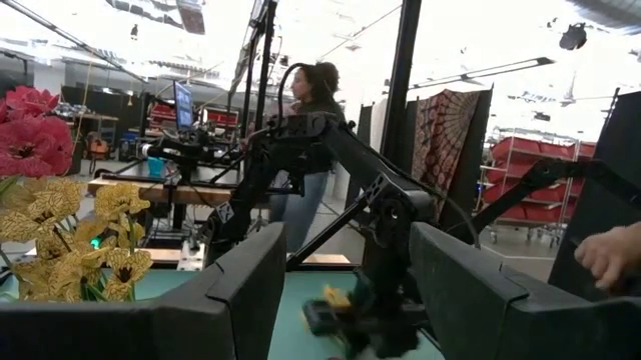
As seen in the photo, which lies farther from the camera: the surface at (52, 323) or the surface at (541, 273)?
surface at (541, 273)

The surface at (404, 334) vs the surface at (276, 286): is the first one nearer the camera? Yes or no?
No.

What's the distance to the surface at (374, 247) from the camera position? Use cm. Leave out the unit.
42.8

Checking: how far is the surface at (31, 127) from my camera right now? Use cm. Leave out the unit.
20.8

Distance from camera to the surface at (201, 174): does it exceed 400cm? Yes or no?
No.

